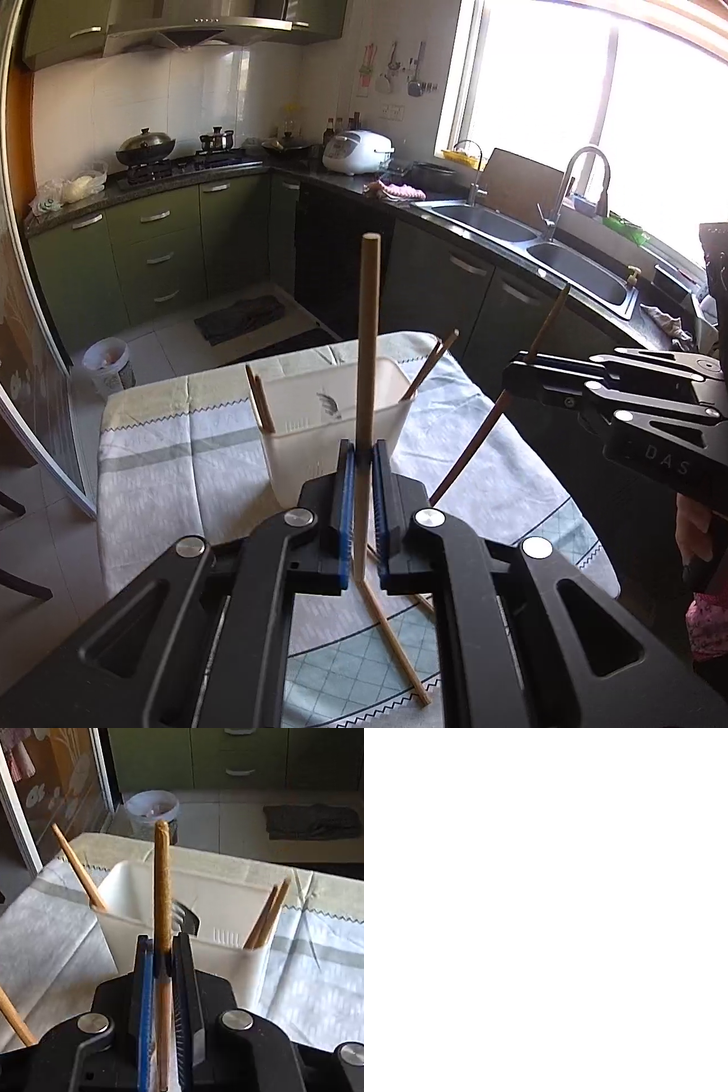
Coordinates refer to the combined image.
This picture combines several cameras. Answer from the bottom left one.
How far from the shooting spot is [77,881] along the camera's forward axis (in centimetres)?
55.2

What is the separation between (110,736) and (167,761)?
310 millimetres

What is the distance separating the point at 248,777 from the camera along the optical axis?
1.801 meters

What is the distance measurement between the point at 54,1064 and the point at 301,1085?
4.8 centimetres

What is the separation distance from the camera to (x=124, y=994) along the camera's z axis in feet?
0.323

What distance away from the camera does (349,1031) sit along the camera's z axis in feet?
1.184

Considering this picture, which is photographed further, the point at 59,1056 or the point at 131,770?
the point at 131,770

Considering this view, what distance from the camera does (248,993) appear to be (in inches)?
12.04

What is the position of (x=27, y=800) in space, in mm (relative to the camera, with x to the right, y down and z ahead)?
(-470, -324, 1061)

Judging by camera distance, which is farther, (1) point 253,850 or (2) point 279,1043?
(1) point 253,850

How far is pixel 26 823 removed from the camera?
103.2 cm

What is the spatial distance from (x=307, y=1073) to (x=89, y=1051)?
0.048 m

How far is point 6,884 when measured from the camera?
1638 millimetres

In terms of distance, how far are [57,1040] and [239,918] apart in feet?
0.813

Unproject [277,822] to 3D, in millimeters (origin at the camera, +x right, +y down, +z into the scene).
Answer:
(467, -417, 1780)

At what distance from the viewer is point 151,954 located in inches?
4.54
